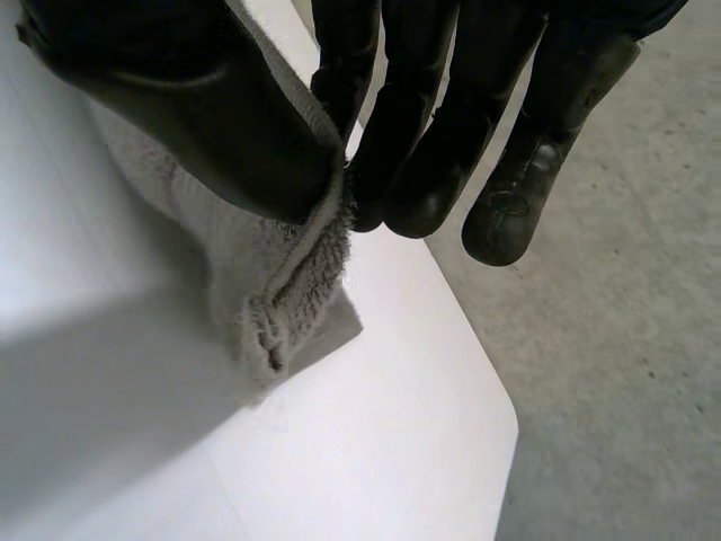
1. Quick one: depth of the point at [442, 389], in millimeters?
Roughly 569mm.
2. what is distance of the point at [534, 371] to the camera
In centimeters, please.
That's 72.0cm.
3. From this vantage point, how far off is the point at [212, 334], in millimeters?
323mm.
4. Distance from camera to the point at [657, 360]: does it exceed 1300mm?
No.
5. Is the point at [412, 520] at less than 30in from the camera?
Yes.
